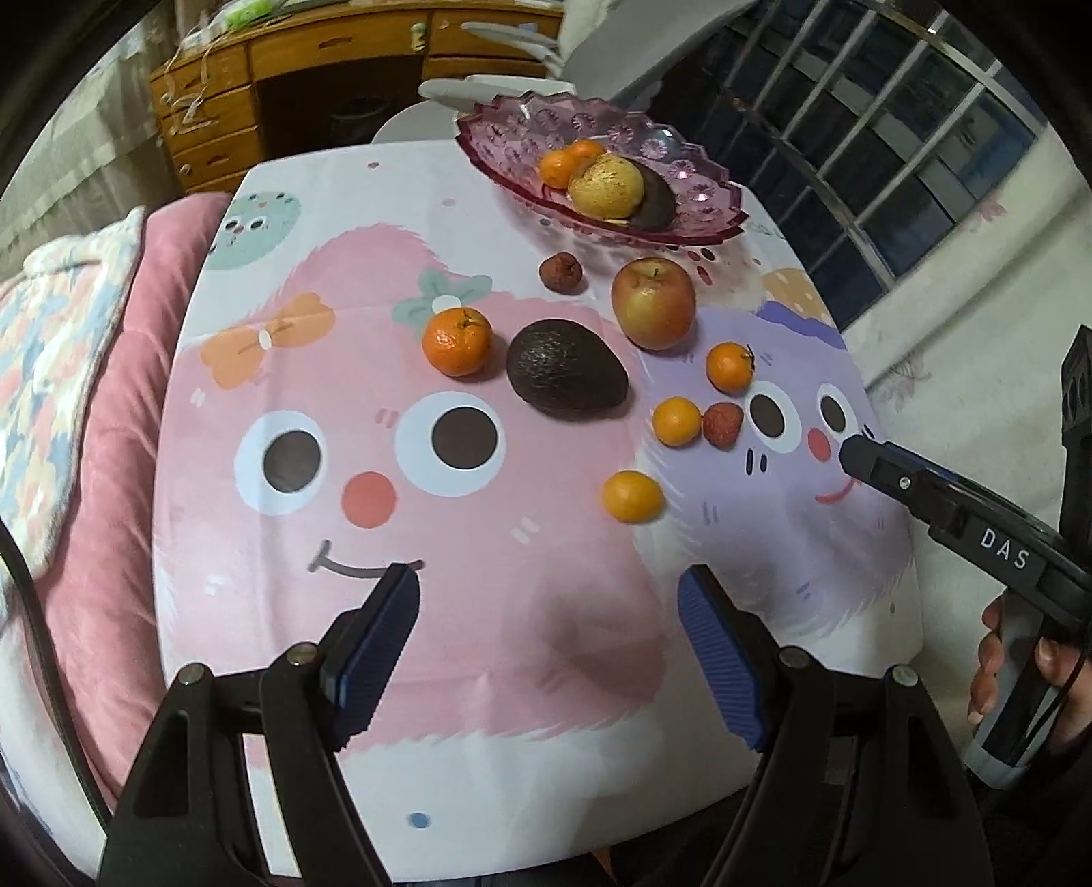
<question>Planning a pinch grasp on the avocado at pixel (563,368): how wide is it in mm?</question>
<answer>It's about 71 millimeters across.</answer>
